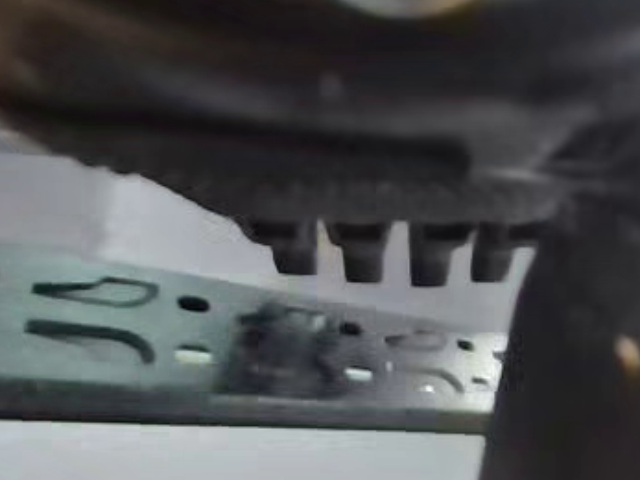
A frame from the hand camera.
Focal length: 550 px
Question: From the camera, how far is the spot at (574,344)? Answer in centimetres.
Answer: 6.2 centimetres

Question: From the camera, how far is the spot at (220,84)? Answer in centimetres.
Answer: 5.1 centimetres

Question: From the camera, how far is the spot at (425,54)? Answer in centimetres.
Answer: 4.8 centimetres

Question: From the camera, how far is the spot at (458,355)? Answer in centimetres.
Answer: 20.9 centimetres

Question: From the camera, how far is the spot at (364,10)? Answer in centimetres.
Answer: 4.8 centimetres

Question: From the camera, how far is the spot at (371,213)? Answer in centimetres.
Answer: 7.1 centimetres

